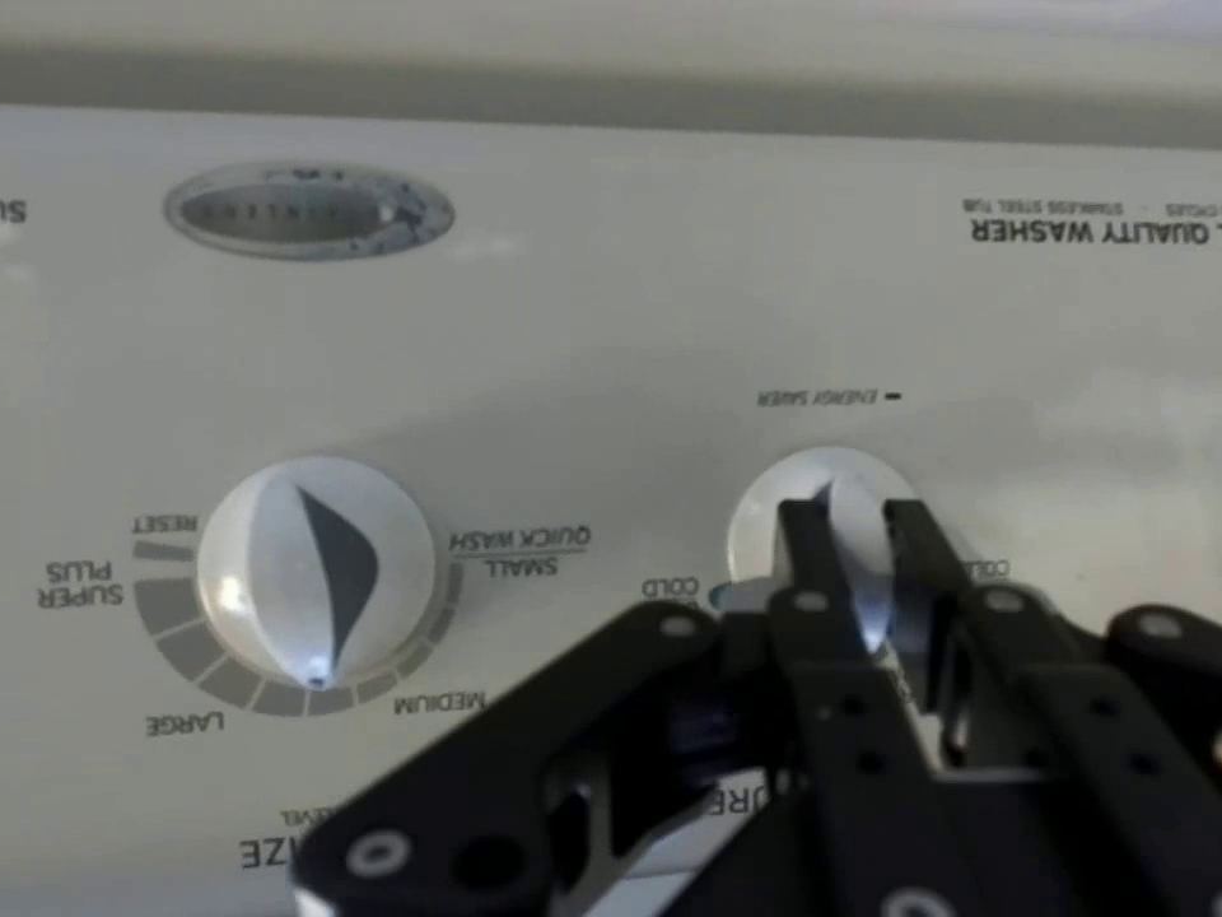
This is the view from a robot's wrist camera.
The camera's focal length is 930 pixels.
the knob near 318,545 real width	39 mm
